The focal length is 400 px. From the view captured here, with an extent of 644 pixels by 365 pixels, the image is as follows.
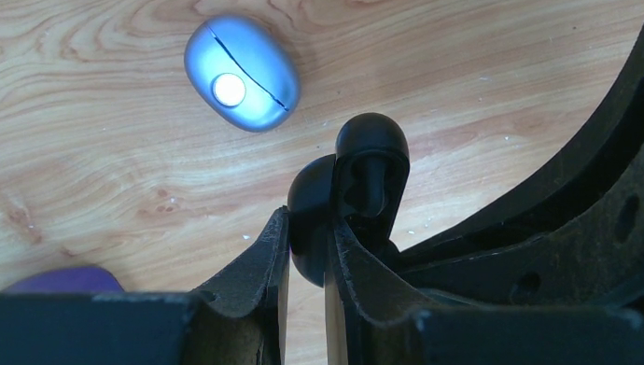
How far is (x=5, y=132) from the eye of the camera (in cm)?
22.6

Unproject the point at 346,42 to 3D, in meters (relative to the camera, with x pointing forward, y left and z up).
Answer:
(0.221, -0.014, 0.077)

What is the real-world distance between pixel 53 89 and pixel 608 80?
319 millimetres

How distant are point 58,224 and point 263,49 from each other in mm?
173

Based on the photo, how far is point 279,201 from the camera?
0.829ft

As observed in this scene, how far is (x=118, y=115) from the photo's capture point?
0.745 feet

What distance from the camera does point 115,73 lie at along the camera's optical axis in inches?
8.62

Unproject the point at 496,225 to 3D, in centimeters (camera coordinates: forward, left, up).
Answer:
(11.4, -4.8, -1.2)

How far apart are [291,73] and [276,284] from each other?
0.144 m

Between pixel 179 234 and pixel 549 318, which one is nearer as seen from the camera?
pixel 549 318

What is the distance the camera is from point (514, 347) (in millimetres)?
33

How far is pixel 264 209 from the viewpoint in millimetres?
254

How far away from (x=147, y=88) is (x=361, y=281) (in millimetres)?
189

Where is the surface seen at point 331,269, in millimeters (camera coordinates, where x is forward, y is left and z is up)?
(102, -2, -22)

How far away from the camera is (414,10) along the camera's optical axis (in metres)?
0.217

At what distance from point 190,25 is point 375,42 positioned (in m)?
0.101

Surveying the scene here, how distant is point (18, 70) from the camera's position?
0.215 m

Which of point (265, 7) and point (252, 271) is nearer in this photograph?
point (252, 271)

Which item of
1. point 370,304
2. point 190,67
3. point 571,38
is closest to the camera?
point 370,304

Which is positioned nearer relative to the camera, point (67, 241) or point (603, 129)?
point (603, 129)

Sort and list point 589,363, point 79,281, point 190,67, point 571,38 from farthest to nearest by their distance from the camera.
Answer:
point 79,281 > point 571,38 > point 190,67 > point 589,363

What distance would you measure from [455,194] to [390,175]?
0.144 metres

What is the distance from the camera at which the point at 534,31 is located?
22.5 cm
